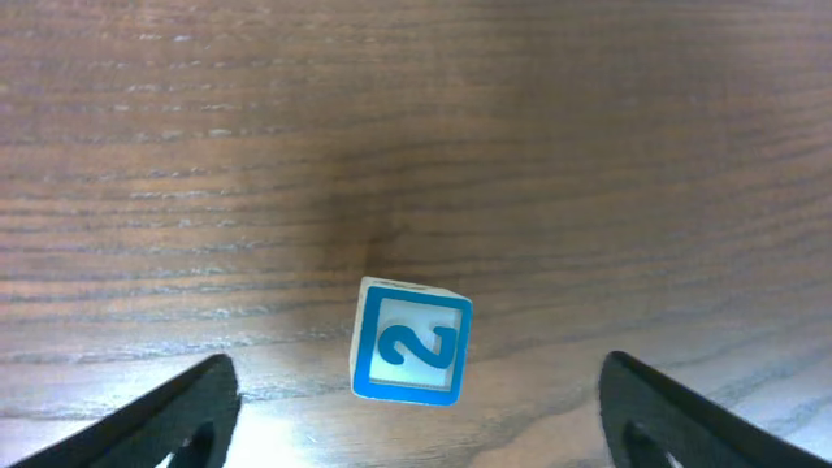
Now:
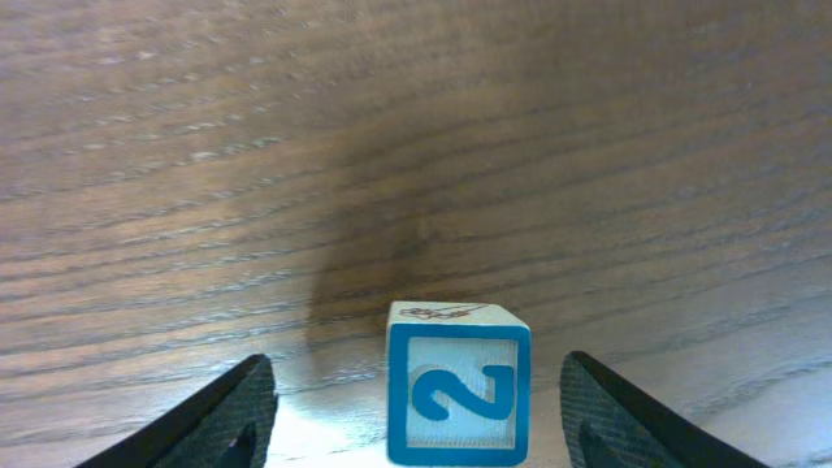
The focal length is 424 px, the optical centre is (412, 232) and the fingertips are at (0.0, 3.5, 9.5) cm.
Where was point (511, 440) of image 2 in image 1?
[448, 384]
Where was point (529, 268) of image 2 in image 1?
[476, 264]
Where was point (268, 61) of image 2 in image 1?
[287, 63]
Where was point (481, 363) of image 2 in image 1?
[433, 324]
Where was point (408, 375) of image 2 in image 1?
[377, 326]
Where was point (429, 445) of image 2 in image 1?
[386, 382]
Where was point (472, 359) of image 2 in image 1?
[427, 320]
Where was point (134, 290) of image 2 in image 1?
[140, 238]
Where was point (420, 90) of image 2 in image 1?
[408, 110]
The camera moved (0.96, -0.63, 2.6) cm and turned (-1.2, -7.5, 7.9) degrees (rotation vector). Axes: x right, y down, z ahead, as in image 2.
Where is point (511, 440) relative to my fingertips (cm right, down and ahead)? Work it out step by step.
Match in image 1: (448, 384)
Lens distortion: small
Corrected for the turn = (448, 384) rotated by (1.2, 7.5, -7.9) degrees = (525, 367)
Shift in y = 367 − 440 = -73 px
Pixels from centre = 367 − 232 = 135 px
Depth = (focal length × move down − pixels from centre × move ahead) ÷ shift = (424 × (-0.63) − 135 × 2.6) ÷ (-73) = (-267.12 − 351) ÷ (-73) = -618.12 ÷ (-73) = 8.5 cm
Right of the camera = (x − centre x) × depth ÷ focal length = (511 − 412) × 8.5 ÷ 424 = 2.0 cm
Down from the camera = (y − centre y) × depth ÷ focal length = (440 − 232) × 8.5 ÷ 424 = 4.2 cm
From the fingertips = (right, down, depth) − fingertips = (2.0, 4.2, 8.5) − (0.0, 3.5, 9.5) = (2.0, 0.7, -1.0) cm
Would the fingertips close on that exact spot? maybe
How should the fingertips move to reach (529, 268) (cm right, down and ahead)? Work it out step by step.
Match in image 1: (476, 264)
Lens distortion: small
Corrected for the turn = (476, 264) rotated by (1.2, 7.5, -7.9) degrees = (537, 243)
Shift in y = 243 − 268 = -25 px
Pixels from centre = 243 − 232 = 11 px
Depth = (focal length × move down − pixels from centre × move ahead) ÷ shift = (424 × (-0.63) − 11 × 2.6) ÷ (-25) = (-267.12 − 28.6) ÷ (-25) = -295.72 ÷ (-25) = 11.8 cm
Right of the camera = (x − centre x) × depth ÷ focal length = (529 − 412) × 11.8 ÷ 424 = 3.3 cm
Down from the camera = (y − centre y) × depth ÷ focal length = (268 − 232) × 11.8 ÷ 424 = 1.0 cm
From the fingertips = (right, down, depth) − fingertips = (3.3, 1.0, 11.8) − (0.0, 3.5, 9.5) = (3.3, -2.5, 2.3) cm
Would the fingertips close on that exact spot? no
